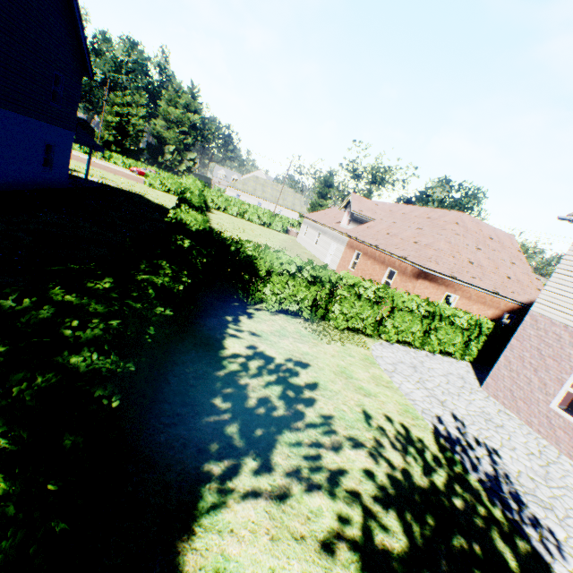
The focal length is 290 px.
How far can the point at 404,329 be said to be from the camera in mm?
12281

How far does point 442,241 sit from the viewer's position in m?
17.7

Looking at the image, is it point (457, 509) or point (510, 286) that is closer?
point (457, 509)

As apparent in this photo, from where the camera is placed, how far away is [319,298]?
12289 mm

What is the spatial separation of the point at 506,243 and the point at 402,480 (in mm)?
22538

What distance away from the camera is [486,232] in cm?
2095

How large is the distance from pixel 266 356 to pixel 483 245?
18919mm

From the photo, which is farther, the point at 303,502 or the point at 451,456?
the point at 451,456

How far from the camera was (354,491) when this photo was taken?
15.7ft

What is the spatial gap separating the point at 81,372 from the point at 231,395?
3.91m

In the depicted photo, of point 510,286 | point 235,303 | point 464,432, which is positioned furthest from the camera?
point 510,286

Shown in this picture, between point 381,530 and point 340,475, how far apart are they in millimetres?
913

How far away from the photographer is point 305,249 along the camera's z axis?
34.0 meters

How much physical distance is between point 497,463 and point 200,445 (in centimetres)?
717

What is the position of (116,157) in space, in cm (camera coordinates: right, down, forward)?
(-2887, -2201, 4875)

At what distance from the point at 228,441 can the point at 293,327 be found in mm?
5852

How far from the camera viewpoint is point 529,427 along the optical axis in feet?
31.3

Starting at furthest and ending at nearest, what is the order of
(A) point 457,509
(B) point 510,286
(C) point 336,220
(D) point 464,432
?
(C) point 336,220 > (B) point 510,286 > (D) point 464,432 > (A) point 457,509

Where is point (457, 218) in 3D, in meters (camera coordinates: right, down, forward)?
(12.05, -4.75, 20.14)

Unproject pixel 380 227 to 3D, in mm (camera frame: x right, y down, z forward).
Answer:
(7835, -4865, 23766)

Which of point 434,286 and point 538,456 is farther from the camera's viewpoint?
point 434,286

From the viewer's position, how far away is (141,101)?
6762 centimetres

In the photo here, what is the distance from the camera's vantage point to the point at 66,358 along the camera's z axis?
242 centimetres
